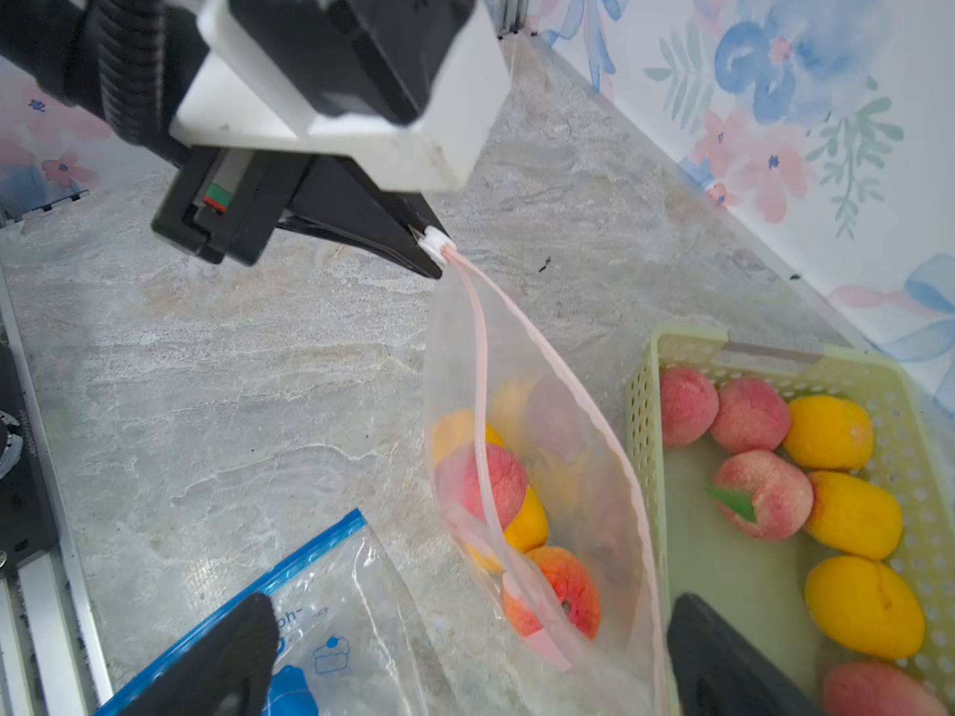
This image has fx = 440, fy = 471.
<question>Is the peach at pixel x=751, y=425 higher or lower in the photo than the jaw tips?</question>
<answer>higher</answer>
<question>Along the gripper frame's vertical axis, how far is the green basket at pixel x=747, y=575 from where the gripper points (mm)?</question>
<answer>220 down</answer>
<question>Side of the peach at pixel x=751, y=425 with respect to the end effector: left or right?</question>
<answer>right</answer>
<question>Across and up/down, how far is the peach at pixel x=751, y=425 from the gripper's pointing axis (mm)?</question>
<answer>228 to the right, 118 down</answer>
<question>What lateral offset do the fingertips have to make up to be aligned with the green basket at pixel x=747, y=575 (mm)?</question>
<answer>223 to the right</answer>
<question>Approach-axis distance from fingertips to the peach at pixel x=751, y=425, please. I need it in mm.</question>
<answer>249</answer>
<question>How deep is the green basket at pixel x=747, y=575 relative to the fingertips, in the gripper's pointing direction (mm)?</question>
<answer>195</answer>
